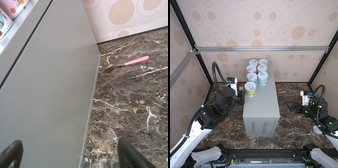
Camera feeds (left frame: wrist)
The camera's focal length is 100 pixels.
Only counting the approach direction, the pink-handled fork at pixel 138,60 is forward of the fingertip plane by 338 millimetres.
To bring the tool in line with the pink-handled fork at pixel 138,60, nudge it right.
